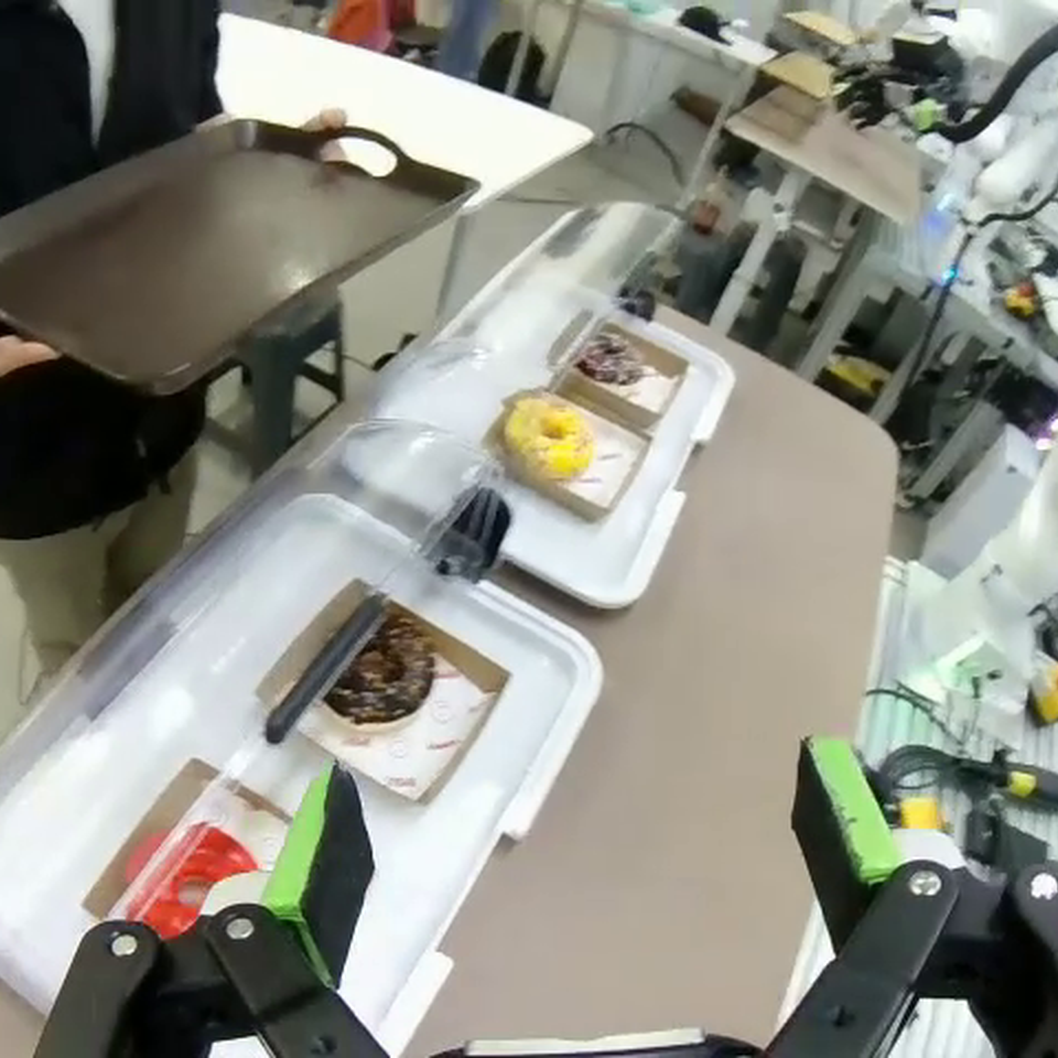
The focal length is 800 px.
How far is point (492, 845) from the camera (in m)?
0.515
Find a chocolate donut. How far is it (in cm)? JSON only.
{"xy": [384, 684], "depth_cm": 55.8}
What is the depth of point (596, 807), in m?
0.576
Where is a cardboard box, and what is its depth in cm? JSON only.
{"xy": [408, 759], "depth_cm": 55.1}
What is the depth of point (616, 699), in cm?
64.1
